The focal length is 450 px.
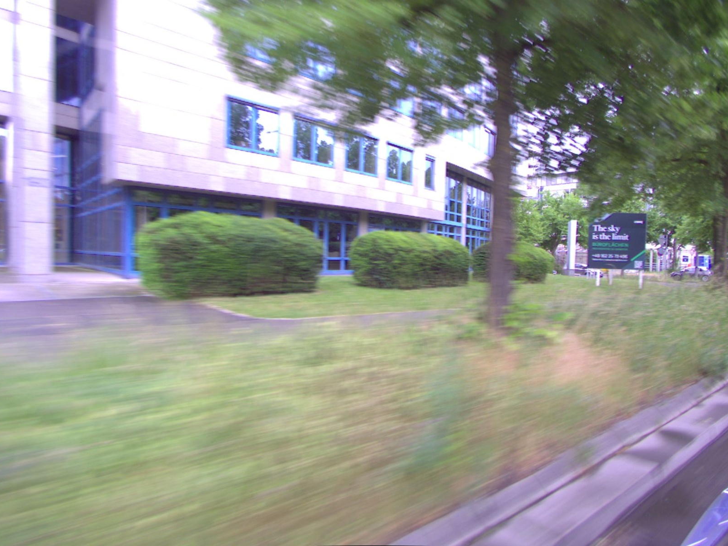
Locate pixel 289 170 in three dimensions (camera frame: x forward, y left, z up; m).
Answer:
(18.82, 3.10, 4.08)

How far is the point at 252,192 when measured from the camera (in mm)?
17765

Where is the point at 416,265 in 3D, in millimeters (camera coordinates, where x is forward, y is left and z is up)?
(16081, -1892, 248)

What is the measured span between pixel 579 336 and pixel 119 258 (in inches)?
630

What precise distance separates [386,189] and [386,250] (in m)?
8.29

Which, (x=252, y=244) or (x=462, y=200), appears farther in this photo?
(x=462, y=200)

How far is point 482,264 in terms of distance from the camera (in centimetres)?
2130

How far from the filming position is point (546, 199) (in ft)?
201

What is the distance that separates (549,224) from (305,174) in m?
41.9

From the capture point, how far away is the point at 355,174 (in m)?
21.4

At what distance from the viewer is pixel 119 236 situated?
16490 millimetres

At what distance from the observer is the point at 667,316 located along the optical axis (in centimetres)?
627

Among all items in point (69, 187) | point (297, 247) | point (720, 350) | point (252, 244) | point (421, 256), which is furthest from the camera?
point (69, 187)

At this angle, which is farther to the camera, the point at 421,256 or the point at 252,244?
the point at 421,256

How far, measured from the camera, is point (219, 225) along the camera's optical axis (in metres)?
11.6

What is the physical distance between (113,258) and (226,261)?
875cm

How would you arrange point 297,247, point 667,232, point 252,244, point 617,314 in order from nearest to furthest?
point 617,314 < point 252,244 < point 297,247 < point 667,232

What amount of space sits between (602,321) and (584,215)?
9.22 metres

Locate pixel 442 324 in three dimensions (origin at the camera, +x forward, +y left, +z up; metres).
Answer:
(4.84, -0.85, -0.53)

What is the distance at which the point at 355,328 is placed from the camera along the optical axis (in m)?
5.39

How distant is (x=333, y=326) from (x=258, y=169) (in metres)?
14.1

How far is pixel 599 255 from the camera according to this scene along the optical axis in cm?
2427

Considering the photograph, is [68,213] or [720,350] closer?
[720,350]
